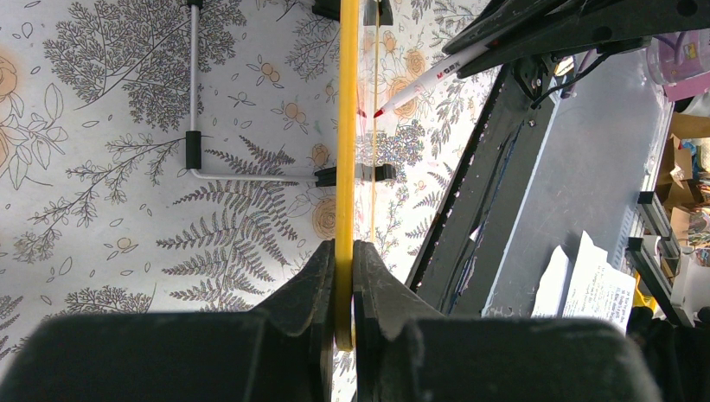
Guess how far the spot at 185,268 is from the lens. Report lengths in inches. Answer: The camera is 10.3 inches from the spot at 185,268.
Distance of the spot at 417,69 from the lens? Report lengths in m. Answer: Approximately 0.391 metres.
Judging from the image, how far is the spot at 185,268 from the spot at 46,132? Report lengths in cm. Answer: It comes to 11.6 centimetres.
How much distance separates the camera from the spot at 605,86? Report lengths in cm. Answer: Somewhere near 67.0 centimetres.
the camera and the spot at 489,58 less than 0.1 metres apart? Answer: No
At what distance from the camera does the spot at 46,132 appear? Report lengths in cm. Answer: I'd estimate 21.5 centimetres.
